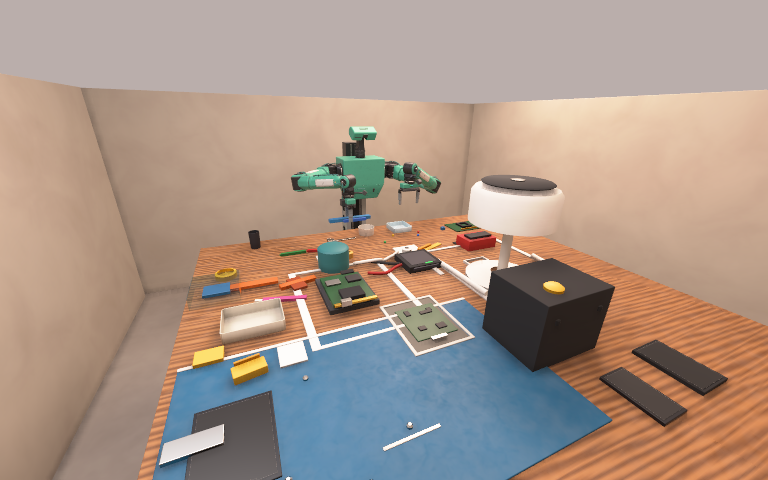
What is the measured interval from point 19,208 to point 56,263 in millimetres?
321

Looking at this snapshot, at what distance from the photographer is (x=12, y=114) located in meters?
1.39

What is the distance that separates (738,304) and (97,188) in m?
3.90

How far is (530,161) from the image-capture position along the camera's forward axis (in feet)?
8.94

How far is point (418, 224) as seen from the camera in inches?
84.41

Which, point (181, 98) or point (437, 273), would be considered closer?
point (437, 273)

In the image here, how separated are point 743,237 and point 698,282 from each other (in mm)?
324

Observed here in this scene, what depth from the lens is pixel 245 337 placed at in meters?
1.01

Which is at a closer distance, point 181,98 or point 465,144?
point 181,98

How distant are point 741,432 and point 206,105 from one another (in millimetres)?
3143

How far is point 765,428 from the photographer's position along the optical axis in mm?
750

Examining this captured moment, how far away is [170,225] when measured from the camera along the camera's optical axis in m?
2.56

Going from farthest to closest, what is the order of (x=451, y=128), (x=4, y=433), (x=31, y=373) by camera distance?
1. (x=451, y=128)
2. (x=31, y=373)
3. (x=4, y=433)

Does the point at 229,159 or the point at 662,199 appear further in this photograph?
the point at 229,159

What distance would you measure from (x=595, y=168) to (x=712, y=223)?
2.411 ft

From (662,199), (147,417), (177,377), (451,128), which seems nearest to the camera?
(177,377)

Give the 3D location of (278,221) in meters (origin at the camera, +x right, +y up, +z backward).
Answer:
(-0.994, 0.174, -2.905)

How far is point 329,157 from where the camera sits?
113.81 inches

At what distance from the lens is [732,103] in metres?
1.57

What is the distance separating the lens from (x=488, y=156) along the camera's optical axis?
10.447 ft

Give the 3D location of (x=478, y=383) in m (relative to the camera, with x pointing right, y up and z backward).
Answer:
(0.262, -0.398, -0.856)

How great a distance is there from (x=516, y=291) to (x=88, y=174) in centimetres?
258.6

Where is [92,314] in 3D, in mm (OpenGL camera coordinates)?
(-1690, -432, -1788)
